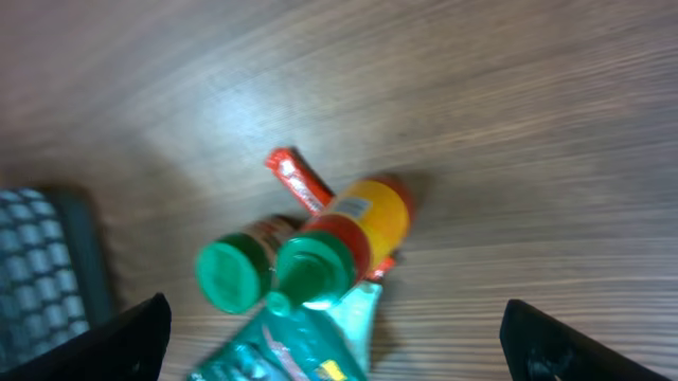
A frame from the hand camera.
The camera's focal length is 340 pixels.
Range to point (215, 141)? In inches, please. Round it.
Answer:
14 inches.
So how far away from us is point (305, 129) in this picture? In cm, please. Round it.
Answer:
33 centimeters.
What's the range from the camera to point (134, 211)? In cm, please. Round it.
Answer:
44 centimeters.
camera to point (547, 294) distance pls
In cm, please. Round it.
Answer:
27 centimeters.
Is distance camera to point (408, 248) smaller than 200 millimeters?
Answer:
Nope.
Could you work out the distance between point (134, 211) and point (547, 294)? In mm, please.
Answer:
460 millimeters.
